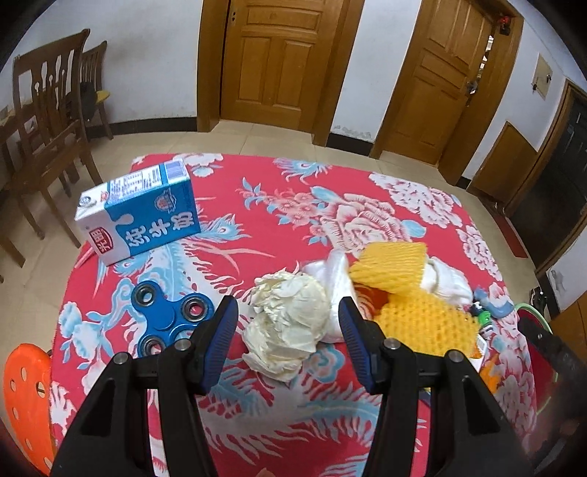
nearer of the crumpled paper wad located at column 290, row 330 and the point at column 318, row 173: the crumpled paper wad located at column 290, row 330
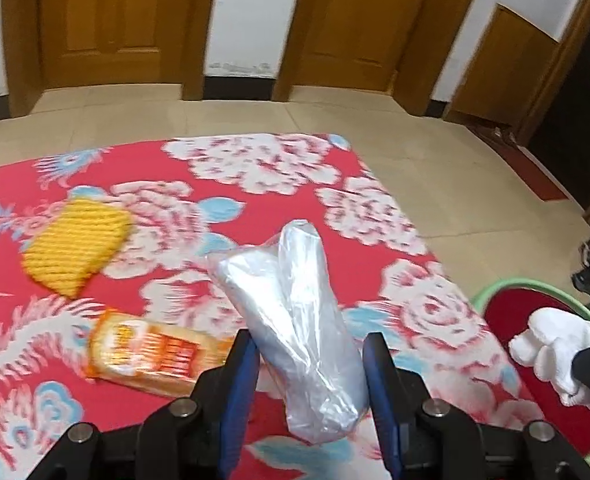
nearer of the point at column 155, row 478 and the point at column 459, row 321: the point at column 155, row 478
